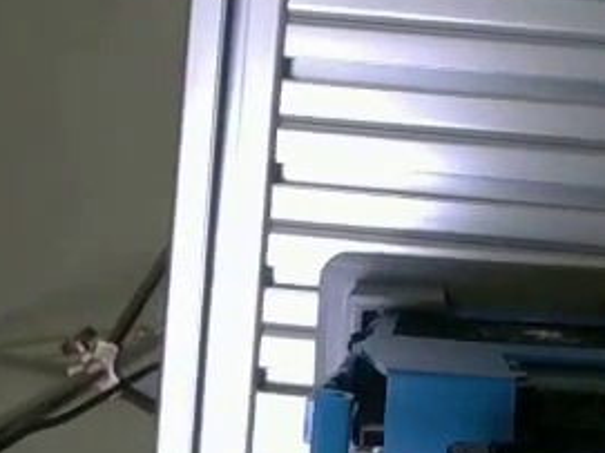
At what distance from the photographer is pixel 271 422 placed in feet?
1.135

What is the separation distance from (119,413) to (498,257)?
0.984 meters

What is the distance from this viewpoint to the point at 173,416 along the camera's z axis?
0.351m

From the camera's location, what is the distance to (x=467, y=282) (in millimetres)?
328

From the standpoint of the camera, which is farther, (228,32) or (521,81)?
(228,32)

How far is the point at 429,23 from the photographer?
32.9 cm

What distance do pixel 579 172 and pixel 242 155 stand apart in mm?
129

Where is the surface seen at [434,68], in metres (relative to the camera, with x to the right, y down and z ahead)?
(0.051, -0.060, 0.329)

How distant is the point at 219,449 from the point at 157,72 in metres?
0.909

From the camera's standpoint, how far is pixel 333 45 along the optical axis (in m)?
0.335

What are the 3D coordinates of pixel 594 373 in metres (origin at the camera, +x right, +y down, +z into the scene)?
(0.061, 0.031, 0.176)

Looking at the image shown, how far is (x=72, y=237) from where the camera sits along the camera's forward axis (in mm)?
1224

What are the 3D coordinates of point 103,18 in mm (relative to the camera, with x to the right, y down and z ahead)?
(-261, -278, 1205)

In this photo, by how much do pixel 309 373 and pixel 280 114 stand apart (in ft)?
0.331

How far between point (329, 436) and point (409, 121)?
19.0 centimetres

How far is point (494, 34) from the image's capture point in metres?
0.324

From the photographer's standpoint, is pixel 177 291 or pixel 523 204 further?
pixel 177 291

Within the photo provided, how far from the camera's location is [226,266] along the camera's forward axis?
13.61 inches

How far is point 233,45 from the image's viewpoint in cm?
34.5

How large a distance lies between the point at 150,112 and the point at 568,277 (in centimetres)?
94.3
